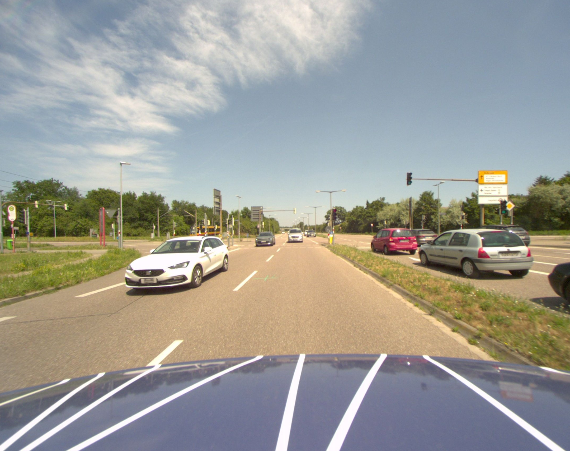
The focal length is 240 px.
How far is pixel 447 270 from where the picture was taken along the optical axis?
8.34 m

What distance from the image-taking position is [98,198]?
7457 centimetres

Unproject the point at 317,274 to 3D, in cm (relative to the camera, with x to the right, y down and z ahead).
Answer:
(124, 180, 876)

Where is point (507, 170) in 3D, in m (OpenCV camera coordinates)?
(20.42, -4.97, 20.63)

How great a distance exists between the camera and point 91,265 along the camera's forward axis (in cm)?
1052

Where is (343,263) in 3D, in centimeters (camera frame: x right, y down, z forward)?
(280, 182, 1113)

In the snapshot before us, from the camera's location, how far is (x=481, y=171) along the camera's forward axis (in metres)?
20.9

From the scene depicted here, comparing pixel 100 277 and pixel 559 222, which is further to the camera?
pixel 559 222

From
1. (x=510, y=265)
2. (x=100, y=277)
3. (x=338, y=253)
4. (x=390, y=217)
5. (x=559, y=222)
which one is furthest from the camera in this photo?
(x=390, y=217)

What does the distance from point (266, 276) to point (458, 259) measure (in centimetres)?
628

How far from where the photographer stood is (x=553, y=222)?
39134mm

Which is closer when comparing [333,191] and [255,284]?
[255,284]

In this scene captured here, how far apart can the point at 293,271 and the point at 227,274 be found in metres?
2.62

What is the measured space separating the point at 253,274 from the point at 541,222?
57609 mm

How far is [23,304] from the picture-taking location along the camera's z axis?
21.6 feet

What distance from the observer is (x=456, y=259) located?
22.9 ft

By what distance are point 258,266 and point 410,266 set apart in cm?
668

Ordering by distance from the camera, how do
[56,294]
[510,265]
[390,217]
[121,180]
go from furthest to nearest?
[390,217]
[121,180]
[56,294]
[510,265]

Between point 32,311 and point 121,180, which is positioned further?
point 121,180

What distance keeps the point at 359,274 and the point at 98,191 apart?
290 ft

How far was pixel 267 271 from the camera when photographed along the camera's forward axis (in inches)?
387

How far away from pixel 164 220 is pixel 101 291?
247 ft

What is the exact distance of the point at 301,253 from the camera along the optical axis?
1676cm
